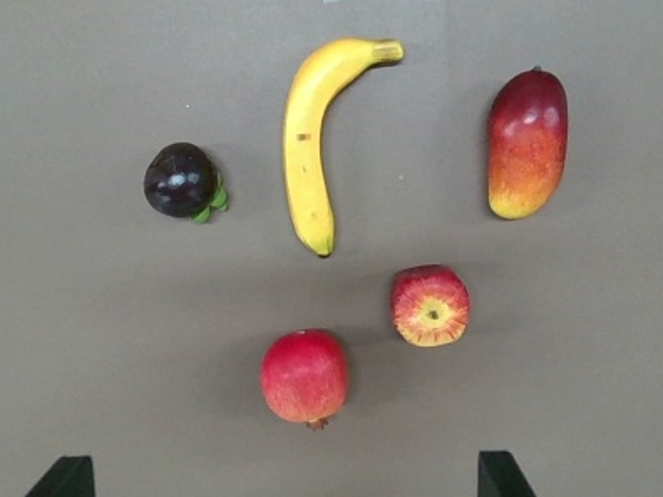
**Question:** Based on this photo, what's the distance between the spot at (375, 17) and the spot at (555, 270) (mm)?
**Answer:** roughly 271 mm

**Question:** Based on this photo, what's the distance between the spot at (558, 491) and the spot at (575, 203) (mm)?
**Answer:** roughly 277 mm

**Question:** Based on this photo, what's the distance between the spot at (223, 258) and the spot at (384, 367) (mm)?
**Answer:** roughly 178 mm

**Question:** Is the spot at (416, 327) nearer than 400 mm to the camera or not? Write 1 for yes and 0 for no.
**Answer:** 0

